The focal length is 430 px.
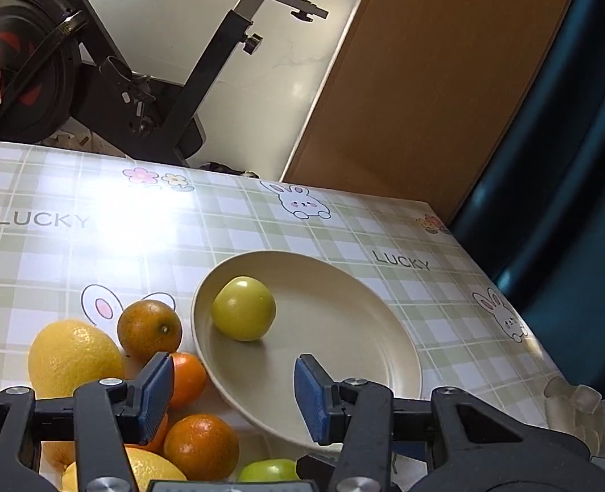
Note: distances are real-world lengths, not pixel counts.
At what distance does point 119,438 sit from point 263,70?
125.9 centimetres

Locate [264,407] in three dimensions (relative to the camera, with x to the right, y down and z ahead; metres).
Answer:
(-0.024, 0.109, 0.272)

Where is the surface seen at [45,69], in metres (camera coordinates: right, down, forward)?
(-0.670, -0.492, 0.922)

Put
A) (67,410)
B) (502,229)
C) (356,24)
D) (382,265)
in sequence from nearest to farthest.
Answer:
1. (67,410)
2. (382,265)
3. (356,24)
4. (502,229)

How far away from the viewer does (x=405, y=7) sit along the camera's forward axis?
56.7 cm

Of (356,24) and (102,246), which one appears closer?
(102,246)

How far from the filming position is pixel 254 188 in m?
0.516

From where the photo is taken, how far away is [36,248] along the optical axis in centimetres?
29.4

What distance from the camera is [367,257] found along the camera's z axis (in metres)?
0.487

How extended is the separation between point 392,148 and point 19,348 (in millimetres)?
622

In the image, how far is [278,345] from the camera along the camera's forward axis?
32.2 centimetres

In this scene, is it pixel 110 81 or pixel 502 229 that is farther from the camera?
pixel 110 81

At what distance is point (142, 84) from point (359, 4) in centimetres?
50.1

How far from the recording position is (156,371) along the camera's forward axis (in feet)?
0.381

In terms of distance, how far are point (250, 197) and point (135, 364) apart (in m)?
0.278

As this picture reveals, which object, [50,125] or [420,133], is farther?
[50,125]

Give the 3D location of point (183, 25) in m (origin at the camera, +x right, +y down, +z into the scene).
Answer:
(-0.337, -0.682, 1.144)

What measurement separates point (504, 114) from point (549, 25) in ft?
0.592

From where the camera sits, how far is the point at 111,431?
7.2 cm

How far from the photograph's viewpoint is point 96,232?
0.340 m

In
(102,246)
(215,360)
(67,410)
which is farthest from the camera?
(102,246)

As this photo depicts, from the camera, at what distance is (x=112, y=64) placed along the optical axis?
30.10 inches

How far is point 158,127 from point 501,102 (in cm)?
81.4
